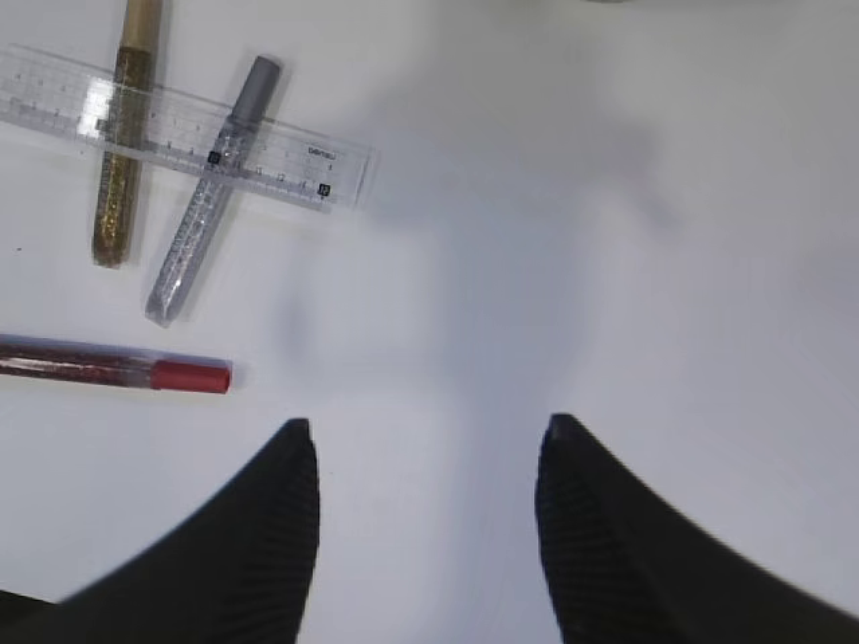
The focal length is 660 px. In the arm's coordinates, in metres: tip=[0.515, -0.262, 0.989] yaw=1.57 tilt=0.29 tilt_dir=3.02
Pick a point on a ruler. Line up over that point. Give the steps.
Ruler: at (51, 94)
Where the gripper would land: (403, 293)
Error right in the image ≈ -0.158 m
Error up in the image ≈ 0.093 m
Image right, in the arm's axes = (cos(yaw), sin(yaw)) = (cos(1.57), sin(1.57)) = (0.001, 1.000)
Image up, in the arm's axes = (-sin(yaw), cos(yaw)) = (-1.000, 0.001)
Move = error right * image right + error up * image up = -0.158 * (0.001, 1.000) + 0.093 * (-1.000, 0.001) = (-0.093, -0.158) m
New position = tip + move = (0.515, -0.262) + (-0.093, -0.158) = (0.422, -0.420) m
Length of the move = sqrt((-0.093)^2 + (-0.158)^2) = 0.183 m
Lined up before moving (within 0.02 m)? 0.183 >= 0.02, so no
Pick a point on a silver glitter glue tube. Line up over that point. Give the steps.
Silver glitter glue tube: at (236, 137)
Where the gripper would land: (403, 293)
Error right in the image ≈ -0.075 m
Error up in the image ≈ 0.074 m
Image right, in the arm's axes = (cos(yaw), sin(yaw)) = (cos(1.57), sin(1.57)) = (0.001, 1.000)
Image up, in the arm's axes = (-sin(yaw), cos(yaw)) = (-1.000, 0.001)
Move = error right * image right + error up * image up = -0.075 * (0.001, 1.000) + 0.074 * (-1.000, 0.001) = (-0.074, -0.075) m
New position = tip + move = (0.515, -0.262) + (-0.074, -0.075) = (0.441, -0.337) m
Length of the move = sqrt((-0.074)^2 + (-0.075)^2) = 0.105 m
Lined up before moving (within 0.02 m)? 0.105 >= 0.02, so no
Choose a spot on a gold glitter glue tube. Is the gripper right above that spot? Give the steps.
Gold glitter glue tube: at (136, 57)
Where the gripper would land: (403, 293)
Error right in the image ≈ -0.117 m
Error up in the image ≈ 0.108 m
Image right, in the arm's axes = (cos(yaw), sin(yaw)) = (cos(1.57), sin(1.57)) = (0.001, 1.000)
Image up, in the arm's axes = (-sin(yaw), cos(yaw)) = (-1.000, 0.001)
Move = error right * image right + error up * image up = -0.117 * (0.001, 1.000) + 0.108 * (-1.000, 0.001) = (-0.108, -0.117) m
New position = tip + move = (0.515, -0.262) + (-0.108, -0.117) = (0.407, -0.379) m
Length of the move = sqrt((-0.108)^2 + (-0.117)^2) = 0.159 m
Lined up (within 0.02 m)? 0.159 >= 0.02, so no
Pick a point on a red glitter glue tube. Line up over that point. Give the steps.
Red glitter glue tube: at (31, 358)
Where the gripper would land: (403, 293)
Error right in the image ≈ -0.169 m
Error up in the image ≈ -0.026 m
Image right, in the arm's axes = (cos(yaw), sin(yaw)) = (cos(1.57), sin(1.57)) = (0.001, 1.000)
Image up, in the arm's axes = (-sin(yaw), cos(yaw)) = (-1.000, 0.001)
Move = error right * image right + error up * image up = -0.169 * (0.001, 1.000) + (-0.026) * (-1.000, 0.001) = (0.026, -0.169) m
New position = tip + move = (0.515, -0.262) + (0.026, -0.169) = (0.541, -0.431) m
Length of the move = sqrt(0.026^2 + (-0.169)^2) = 0.171 m
Lined up before moving (within 0.02 m)? 0.171 >= 0.02, so no
